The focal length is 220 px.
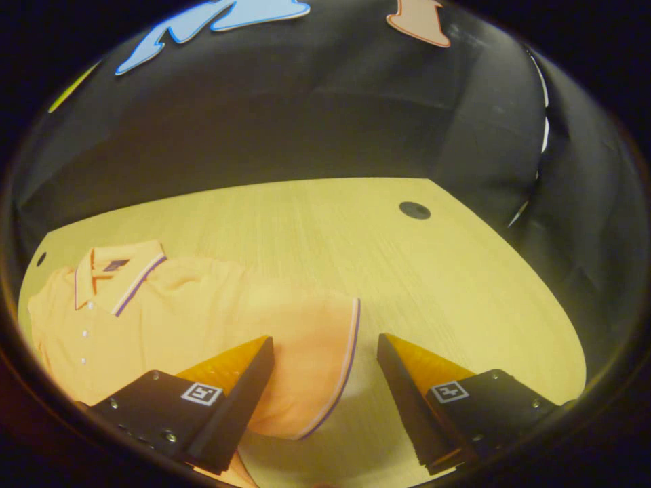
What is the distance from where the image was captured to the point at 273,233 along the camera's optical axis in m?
0.248

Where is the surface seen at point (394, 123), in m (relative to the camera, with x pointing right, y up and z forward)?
(0.123, 0.248, 0.318)

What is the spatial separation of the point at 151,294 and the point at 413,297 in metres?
0.253

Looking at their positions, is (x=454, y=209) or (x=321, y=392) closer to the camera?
(x=321, y=392)

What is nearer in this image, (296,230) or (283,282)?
(283,282)

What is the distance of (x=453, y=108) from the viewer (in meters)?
0.292

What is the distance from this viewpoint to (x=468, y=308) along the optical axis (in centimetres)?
17.1

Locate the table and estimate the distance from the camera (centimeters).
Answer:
[311,224], 26.7 centimeters

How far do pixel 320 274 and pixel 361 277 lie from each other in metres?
0.040

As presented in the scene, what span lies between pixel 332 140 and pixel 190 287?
1.068 ft

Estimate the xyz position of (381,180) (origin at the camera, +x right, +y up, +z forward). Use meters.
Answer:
(0.106, 0.137, 0.386)

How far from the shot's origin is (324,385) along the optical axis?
0.120m

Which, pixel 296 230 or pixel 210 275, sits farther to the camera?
pixel 296 230

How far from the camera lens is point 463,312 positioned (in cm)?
16.8

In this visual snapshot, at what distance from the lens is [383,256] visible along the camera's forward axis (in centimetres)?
22.6

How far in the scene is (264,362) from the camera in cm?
11.4

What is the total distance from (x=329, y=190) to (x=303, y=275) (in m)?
0.193

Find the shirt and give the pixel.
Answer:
(209, 318)

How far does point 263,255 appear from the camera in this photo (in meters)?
0.219
